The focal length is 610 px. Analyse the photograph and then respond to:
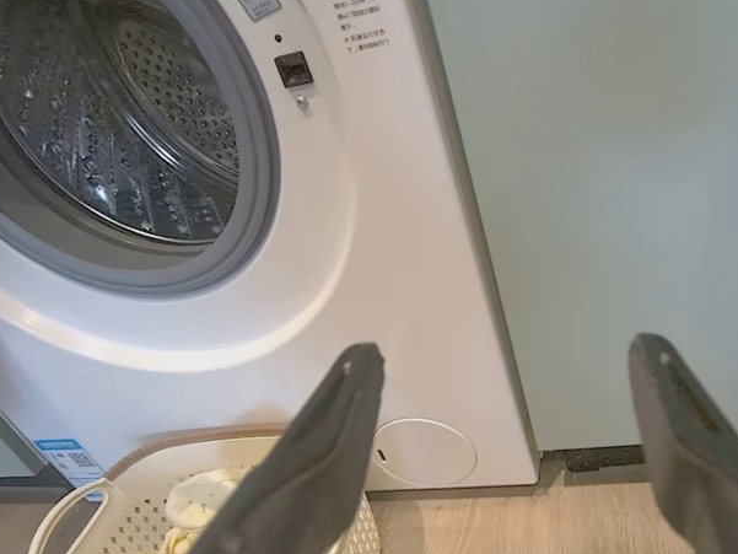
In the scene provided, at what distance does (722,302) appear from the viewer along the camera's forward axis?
1.408ft

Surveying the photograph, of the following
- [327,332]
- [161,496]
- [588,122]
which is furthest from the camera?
[161,496]

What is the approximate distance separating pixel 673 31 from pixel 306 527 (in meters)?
0.37

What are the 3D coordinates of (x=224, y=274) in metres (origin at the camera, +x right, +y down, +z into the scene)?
(-0.125, -0.001, 0.575)

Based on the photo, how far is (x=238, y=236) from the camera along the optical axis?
0.55 metres

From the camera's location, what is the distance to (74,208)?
0.65m

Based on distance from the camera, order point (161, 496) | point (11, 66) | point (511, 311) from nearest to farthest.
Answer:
point (511, 311), point (11, 66), point (161, 496)

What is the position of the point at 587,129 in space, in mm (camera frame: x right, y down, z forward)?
(145, -100, 385)

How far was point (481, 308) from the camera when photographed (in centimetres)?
49.4

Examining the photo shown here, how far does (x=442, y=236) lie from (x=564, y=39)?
0.560 ft

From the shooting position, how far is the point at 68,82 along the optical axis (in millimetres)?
657

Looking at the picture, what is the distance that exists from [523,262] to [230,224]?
0.25m

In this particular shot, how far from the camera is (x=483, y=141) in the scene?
16.20 inches

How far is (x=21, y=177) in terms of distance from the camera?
627 millimetres

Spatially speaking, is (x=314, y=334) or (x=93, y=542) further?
(x=93, y=542)

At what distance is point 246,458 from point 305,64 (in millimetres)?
421

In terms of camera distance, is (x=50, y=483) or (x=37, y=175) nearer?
(x=37, y=175)

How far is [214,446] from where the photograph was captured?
0.68m

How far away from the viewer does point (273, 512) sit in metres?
0.07

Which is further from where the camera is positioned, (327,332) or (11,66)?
(11,66)

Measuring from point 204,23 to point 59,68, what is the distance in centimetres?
28.3

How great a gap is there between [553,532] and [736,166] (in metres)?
0.41

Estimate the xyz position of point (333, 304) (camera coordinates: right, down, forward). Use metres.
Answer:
(-0.029, 0.024, 0.535)
